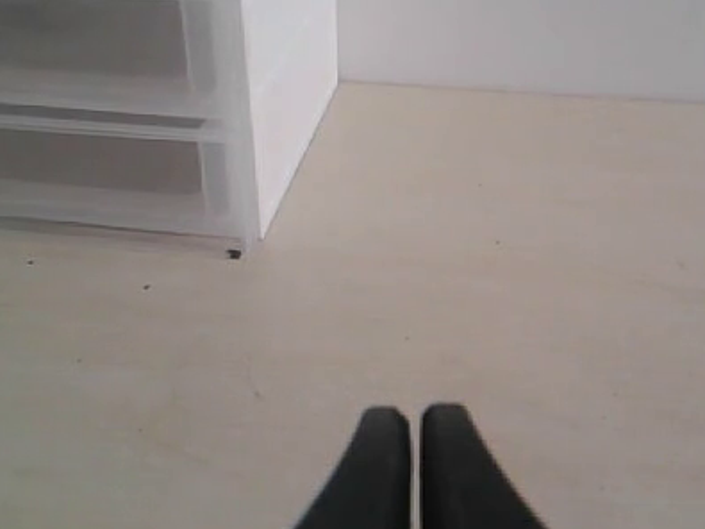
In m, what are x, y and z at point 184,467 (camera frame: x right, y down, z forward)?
(-0.067, 0.081, 0.365)

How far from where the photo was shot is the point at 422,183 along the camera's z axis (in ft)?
1.809

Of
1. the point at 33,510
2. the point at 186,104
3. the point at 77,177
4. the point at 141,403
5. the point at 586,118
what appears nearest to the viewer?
the point at 33,510

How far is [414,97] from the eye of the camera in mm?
658

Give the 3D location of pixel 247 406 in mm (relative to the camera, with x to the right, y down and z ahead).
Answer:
(-46, 62, 393)

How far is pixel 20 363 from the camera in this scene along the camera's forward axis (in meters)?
0.421

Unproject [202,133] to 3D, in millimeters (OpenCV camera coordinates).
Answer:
(-77, -68, 461)

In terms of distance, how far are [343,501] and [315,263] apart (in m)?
0.392

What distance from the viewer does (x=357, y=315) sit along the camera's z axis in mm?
443

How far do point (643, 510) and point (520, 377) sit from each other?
0.278 ft

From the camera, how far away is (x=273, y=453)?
1.213ft

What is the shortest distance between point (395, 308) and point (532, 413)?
0.096m

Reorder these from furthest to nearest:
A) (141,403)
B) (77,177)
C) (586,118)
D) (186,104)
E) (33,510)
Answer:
(586,118)
(77,177)
(186,104)
(141,403)
(33,510)

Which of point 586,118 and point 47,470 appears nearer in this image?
point 47,470

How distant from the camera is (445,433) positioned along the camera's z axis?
107 mm

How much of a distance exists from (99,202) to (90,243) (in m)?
0.023

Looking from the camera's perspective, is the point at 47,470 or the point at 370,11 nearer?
the point at 47,470

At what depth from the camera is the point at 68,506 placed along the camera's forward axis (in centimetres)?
35.2

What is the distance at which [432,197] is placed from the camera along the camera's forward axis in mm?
537

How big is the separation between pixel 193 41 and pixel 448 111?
248 mm

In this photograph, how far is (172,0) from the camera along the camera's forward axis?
42.9 centimetres

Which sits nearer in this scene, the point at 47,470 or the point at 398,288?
the point at 47,470

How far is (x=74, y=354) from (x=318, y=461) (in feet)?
0.446
